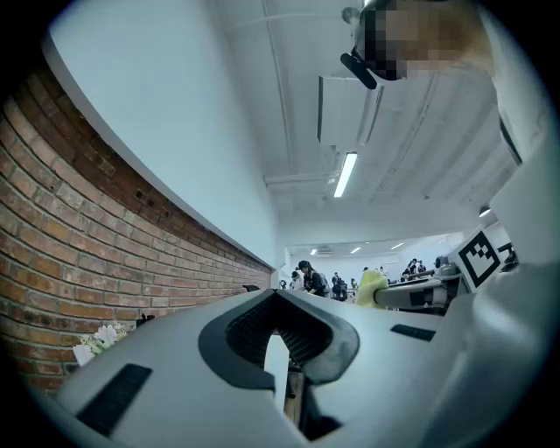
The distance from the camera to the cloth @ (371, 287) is 0.17 m.
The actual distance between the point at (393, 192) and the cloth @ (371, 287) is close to 4.76 m.
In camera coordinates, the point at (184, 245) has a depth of 0.73 m.
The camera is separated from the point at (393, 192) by 3.31 m.
